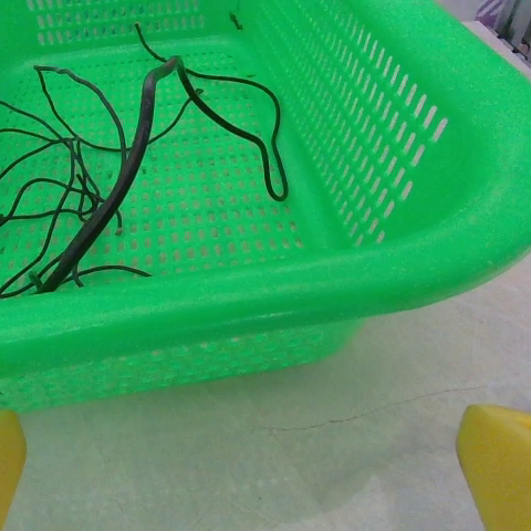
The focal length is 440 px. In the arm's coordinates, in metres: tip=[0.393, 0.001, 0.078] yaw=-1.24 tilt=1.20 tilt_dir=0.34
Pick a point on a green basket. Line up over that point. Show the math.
Green basket: at (459, 166)
Going straight down, the gripper lands at: (245, 510)
Gap right in the image ≈ 0.062 m
Gap up in the image ≈ 0.064 m
Image right, in the arm's axes = (cos(yaw), sin(yaw)) = (cos(-1.24), sin(-1.24)) = (0.325, -0.946)
Image up, in the arm's axes = (-sin(yaw), cos(yaw)) = (0.946, 0.325)
Move = gap right · image right + gap up · image up = 0.062 · (0.325, -0.946) + 0.064 · (0.946, 0.325) = (0.081, -0.038) m
New position = tip + move = (0.393, 0.001) + (0.081, -0.038) = (0.474, -0.037) m
Length of the move = √(0.081² + (-0.038)²) = 0.089 m
Lined up before the move (within 0.02 m)? 0.089 ≥ 0.02, so no
